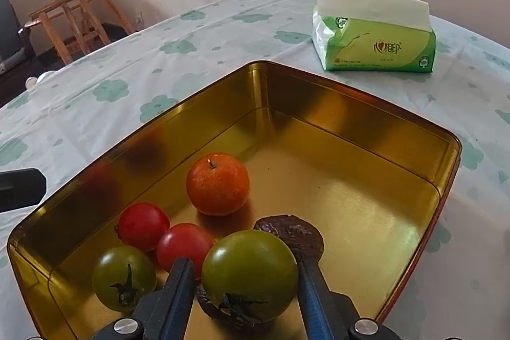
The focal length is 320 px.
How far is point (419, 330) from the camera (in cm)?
13.9
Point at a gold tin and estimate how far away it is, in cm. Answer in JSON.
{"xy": [411, 130], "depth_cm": 18.8}
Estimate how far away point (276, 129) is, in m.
0.258
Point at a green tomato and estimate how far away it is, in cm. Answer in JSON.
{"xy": [248, 273], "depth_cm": 10.4}
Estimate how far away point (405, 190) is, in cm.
20.1
